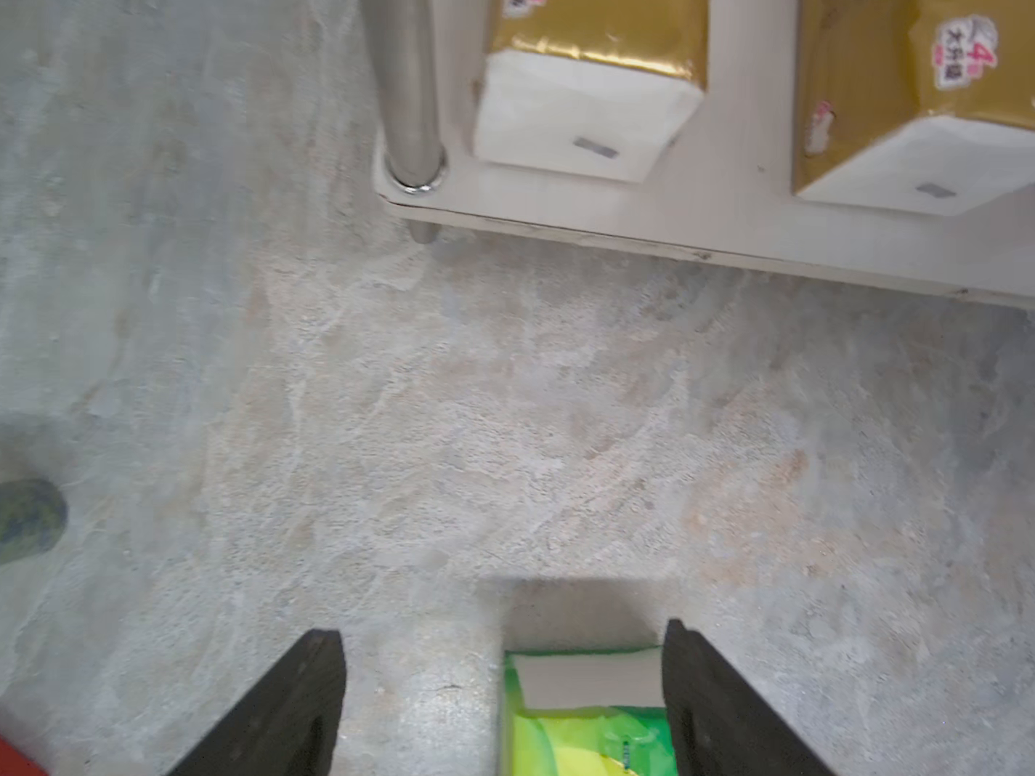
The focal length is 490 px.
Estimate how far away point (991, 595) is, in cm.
30.4
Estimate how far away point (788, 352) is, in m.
0.305
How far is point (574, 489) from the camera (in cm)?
28.7
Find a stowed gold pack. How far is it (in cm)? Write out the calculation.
Position in the image: (595, 78)
Edge pixels: (493, 24), (707, 51)
Span in pixels = √((707 - 493)² + (51 - 24)²) = 216 px
Actual span ≈ 7.4 cm
Depth = focal length · actual span / span in pixels = 490 · 7.4 / 216 = 16.8 cm
